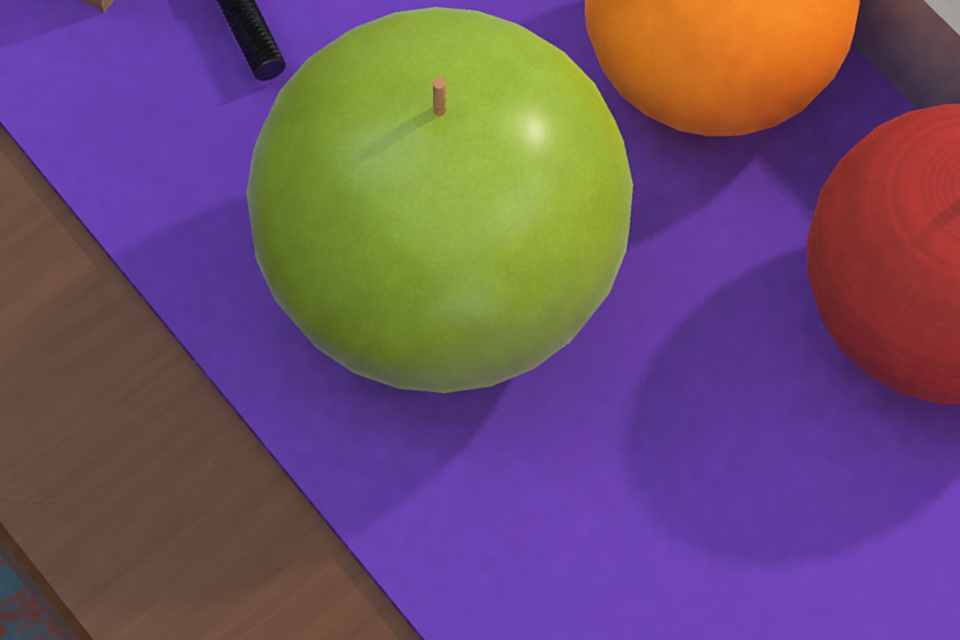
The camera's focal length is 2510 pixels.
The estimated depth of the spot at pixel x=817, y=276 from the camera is 515 millimeters.
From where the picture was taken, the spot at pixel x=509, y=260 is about 483 millimeters away.
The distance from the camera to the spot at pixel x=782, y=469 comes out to 531 millimeters.
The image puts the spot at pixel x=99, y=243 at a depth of 554 millimeters.
